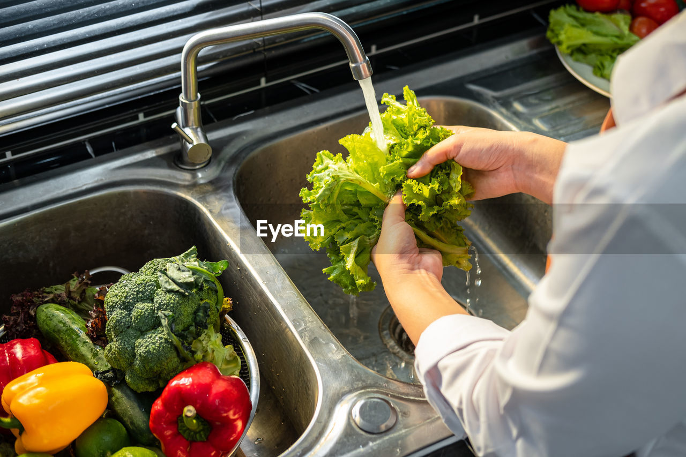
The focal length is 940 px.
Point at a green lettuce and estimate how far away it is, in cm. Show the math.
Location: (376, 185)
Edge pixels: (325, 269), (450, 132)
Size in the image = sqrt((450 - 325)^2 + (269 - 132)^2) = 185 px
Physical size: about 20.4 cm
Depth = focal length * physical size / size in the image = 940 * 20.4 / 185 = 103.7 cm
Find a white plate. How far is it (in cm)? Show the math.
Location: (584, 73)
Edge pixels: (555, 51), (609, 93)
Size in the image = sqrt((609 - 555)^2 + (93 - 51)^2) = 68 px
Physical size: about 9.7 cm
Depth = focal length * physical size / size in the image = 940 * 9.7 / 68 = 134.1 cm
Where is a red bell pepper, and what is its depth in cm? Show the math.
Location: (200, 413)
Edge pixels: (159, 440), (245, 384)
Size in the image = sqrt((245 - 159)^2 + (440 - 384)^2) = 103 px
Physical size: about 9.9 cm
Depth = focal length * physical size / size in the image = 940 * 9.9 / 103 = 90.3 cm
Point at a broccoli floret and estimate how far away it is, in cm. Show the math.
Location: (154, 306)
Edge pixels: (125, 380), (200, 261)
Size in the image = sqrt((200 - 125)^2 + (380 - 261)^2) = 141 px
Physical size: about 14.2 cm
Depth = focal length * physical size / size in the image = 940 * 14.2 / 141 = 94.7 cm
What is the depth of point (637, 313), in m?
0.67
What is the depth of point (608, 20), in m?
1.35
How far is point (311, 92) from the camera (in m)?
1.31
